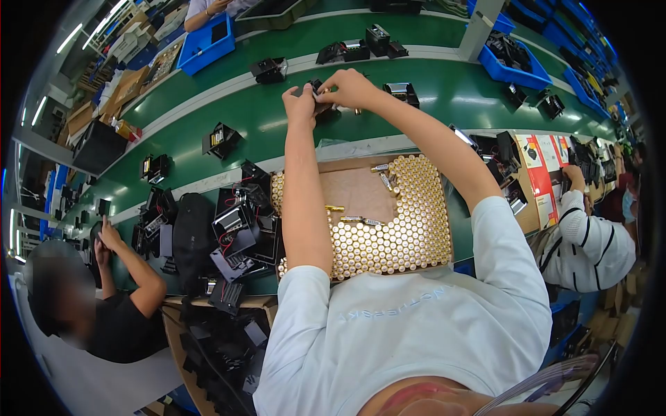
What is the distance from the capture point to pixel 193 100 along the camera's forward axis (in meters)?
0.586

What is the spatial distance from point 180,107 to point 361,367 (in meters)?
0.934

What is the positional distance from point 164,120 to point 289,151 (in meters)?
0.708

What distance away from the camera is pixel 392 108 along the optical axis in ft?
1.106

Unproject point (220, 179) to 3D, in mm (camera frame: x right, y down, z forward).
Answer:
(-311, -96, 545)

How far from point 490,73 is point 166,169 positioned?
1.262 meters

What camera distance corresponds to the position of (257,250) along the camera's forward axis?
1.465ft

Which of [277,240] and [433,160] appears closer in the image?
[433,160]

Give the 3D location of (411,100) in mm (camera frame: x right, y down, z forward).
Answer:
(231, -316, 503)

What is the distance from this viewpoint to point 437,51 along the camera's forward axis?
1.801ft

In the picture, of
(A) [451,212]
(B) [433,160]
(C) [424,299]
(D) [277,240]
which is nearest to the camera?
(C) [424,299]

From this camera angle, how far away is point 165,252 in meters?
0.427

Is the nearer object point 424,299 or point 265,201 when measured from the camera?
point 424,299

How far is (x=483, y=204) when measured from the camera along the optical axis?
264mm

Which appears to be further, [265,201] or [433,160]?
[265,201]

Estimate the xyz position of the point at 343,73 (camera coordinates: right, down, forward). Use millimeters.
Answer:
(29, -277, 357)

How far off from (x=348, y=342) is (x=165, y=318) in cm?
60.5

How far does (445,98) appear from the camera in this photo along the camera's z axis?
835 millimetres

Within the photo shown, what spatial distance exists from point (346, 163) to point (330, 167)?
0.121 feet

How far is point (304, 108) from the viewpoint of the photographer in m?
0.395

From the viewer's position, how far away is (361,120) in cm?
56.6

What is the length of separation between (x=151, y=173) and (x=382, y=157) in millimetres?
771

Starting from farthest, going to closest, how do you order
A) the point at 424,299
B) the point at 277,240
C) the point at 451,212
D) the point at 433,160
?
the point at 451,212
the point at 277,240
the point at 433,160
the point at 424,299
